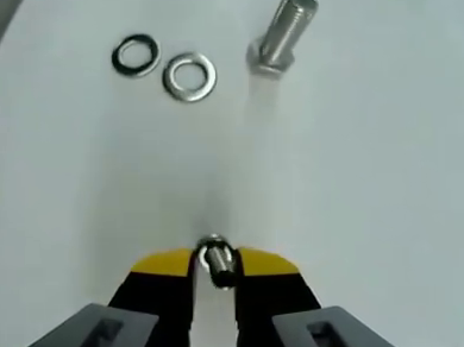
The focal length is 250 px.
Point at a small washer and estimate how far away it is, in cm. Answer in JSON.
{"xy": [188, 95], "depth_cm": 15.8}
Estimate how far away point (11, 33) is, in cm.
16.7
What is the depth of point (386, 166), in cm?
15.7
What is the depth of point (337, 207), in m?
0.148
